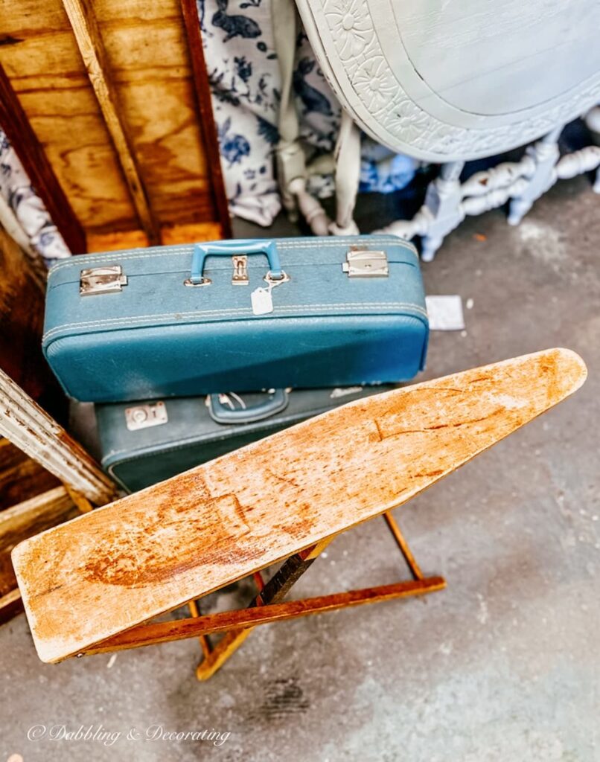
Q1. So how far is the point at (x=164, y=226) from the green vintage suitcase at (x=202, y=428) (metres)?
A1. It's about 0.50 m.

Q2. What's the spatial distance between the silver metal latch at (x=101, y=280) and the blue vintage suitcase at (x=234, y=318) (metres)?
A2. 0.19 m

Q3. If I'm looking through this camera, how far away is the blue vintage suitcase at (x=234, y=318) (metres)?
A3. Roughly 1.17 m.

